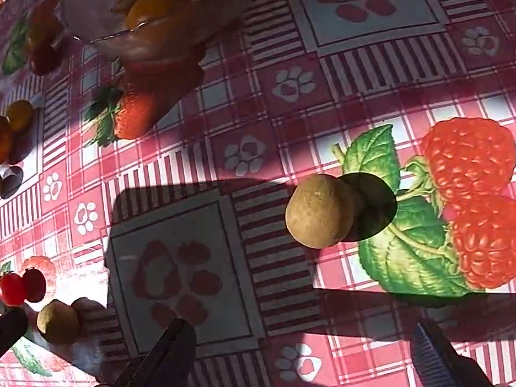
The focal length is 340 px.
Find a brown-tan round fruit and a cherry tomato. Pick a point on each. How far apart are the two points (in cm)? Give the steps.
Brown-tan round fruit: pixel (321, 208), depth ~ 11.8 cm
Cherry tomato: pixel (33, 278), depth ~ 16.7 cm
Gap in the image plane ~ 18.3 cm
Depth gap = 16.7 - 11.8 = 4.9 cm
Straight-line distance = sqrt(gap in the image plane**2 + depth gap**2) = sqrt(18.3**2 + 4.9**2) = 18.9 cm
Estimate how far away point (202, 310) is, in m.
0.15
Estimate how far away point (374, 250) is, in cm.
13.7
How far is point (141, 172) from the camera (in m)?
0.15
